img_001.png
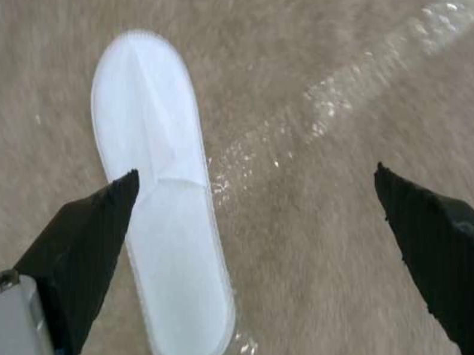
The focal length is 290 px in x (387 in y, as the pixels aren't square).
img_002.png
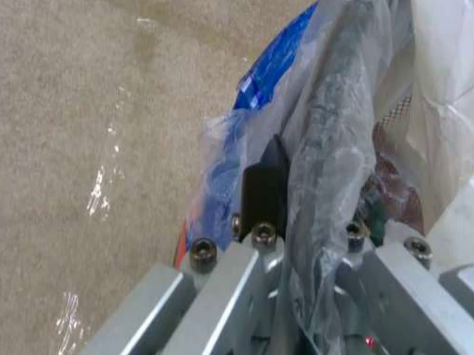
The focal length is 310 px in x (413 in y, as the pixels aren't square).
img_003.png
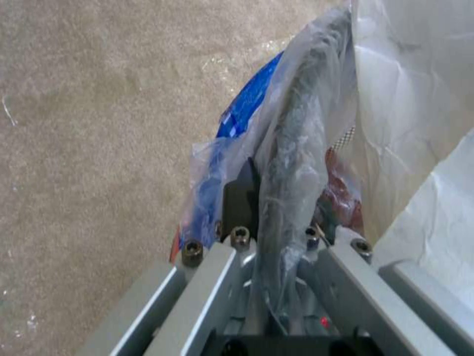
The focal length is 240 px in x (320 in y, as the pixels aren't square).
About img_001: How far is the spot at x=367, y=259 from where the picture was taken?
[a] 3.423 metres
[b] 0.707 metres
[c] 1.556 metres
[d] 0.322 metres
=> [d]
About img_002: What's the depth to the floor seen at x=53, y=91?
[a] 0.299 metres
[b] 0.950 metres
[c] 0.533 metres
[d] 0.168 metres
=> [c]
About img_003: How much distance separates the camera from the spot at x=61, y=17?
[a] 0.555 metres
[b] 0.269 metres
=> [a]
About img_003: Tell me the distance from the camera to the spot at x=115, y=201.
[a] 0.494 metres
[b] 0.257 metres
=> [a]
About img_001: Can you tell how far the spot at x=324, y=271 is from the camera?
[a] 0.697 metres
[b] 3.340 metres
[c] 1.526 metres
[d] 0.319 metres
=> [d]
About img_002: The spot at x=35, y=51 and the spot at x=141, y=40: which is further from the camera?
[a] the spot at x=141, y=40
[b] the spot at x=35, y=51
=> [a]
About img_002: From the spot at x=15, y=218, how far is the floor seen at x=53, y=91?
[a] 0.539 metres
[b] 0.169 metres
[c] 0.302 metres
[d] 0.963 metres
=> [b]
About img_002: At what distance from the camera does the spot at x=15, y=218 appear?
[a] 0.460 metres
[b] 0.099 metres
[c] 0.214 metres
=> [a]
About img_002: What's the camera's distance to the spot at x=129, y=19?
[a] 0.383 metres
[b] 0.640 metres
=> [b]
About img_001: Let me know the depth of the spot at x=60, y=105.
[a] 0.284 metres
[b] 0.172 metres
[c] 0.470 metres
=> [a]
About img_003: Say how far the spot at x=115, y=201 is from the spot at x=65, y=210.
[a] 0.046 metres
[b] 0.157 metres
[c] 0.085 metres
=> [c]
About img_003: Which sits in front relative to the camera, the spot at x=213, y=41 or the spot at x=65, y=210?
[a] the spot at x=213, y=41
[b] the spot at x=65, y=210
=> [b]
